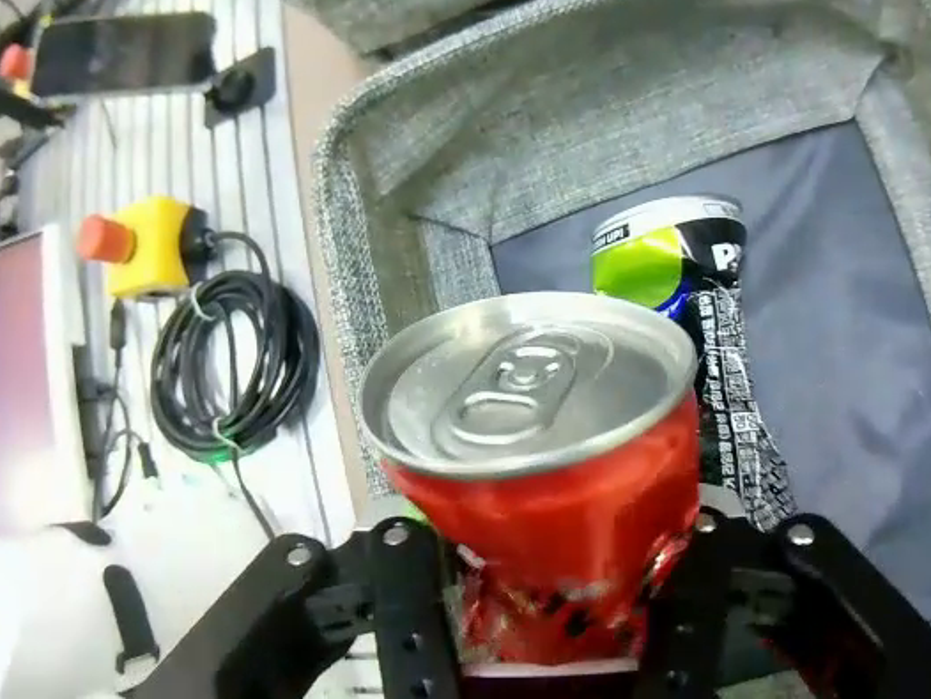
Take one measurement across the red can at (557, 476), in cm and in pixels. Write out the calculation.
True size ~ 5.2 cm
Edges: (393, 480), (697, 474)
Size in the image = sqrt((697 - 393)**2 + (480 - 474)**2) = 304 px
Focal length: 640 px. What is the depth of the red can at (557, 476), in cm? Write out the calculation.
Depth = focal length * true size / size in the image = 640 * 5.2 / 304 = 10.9 cm
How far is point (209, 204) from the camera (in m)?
0.517
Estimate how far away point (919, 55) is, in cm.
18.8
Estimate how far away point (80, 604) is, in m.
0.261
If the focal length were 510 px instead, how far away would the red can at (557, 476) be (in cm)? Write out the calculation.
Depth = focal length * true size / size in the image = 510 * 5.2 / 304 = 8.7 cm
